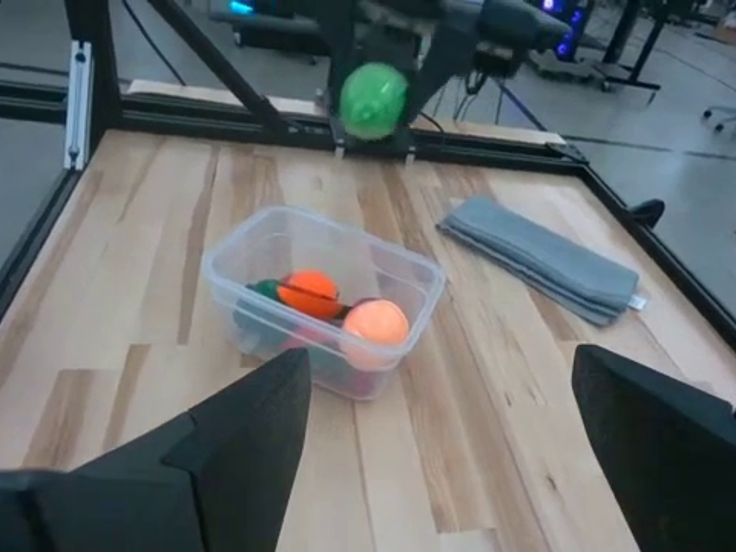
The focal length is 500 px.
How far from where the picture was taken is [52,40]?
129.78 inches

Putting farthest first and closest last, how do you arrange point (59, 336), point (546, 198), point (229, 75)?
point (546, 198) → point (229, 75) → point (59, 336)

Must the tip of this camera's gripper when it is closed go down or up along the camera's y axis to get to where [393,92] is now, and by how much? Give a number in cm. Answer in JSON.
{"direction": "up", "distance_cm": 13.9}

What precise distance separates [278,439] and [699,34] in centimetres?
749.4

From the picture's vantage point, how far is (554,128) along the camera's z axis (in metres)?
3.55

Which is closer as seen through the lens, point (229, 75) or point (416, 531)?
point (416, 531)

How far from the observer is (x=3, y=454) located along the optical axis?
0.33 m

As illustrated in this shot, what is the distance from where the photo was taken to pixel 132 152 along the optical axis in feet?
2.10

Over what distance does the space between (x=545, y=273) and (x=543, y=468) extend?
25.1 centimetres

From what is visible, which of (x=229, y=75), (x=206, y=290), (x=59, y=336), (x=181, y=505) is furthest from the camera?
(x=229, y=75)

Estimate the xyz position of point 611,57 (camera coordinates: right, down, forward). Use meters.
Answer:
(2.367, -2.125, 4.697)

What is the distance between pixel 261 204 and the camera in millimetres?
600

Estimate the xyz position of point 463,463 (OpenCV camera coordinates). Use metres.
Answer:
(0.074, 0.144, 0.377)

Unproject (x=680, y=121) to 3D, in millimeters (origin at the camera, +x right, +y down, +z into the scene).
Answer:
(2792, -1378, 4276)

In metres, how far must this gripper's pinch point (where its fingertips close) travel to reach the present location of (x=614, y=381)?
0.04

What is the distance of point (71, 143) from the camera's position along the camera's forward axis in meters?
0.59

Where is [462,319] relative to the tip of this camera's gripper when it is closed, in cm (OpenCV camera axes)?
(8.0, 2.5, 39.5)

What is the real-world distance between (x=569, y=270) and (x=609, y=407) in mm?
525

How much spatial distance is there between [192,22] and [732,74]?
6.51m

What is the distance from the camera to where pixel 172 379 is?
15.49 inches

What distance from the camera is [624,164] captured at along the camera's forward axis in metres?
3.28

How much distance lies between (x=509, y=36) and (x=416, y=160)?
1.442ft

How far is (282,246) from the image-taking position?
46.7cm

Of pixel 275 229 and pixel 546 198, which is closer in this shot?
pixel 275 229

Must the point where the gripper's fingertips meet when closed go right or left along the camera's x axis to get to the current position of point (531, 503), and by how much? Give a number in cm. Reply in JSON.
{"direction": "right", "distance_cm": 10.5}

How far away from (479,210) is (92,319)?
45.3 centimetres

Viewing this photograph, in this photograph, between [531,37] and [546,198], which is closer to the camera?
[531,37]
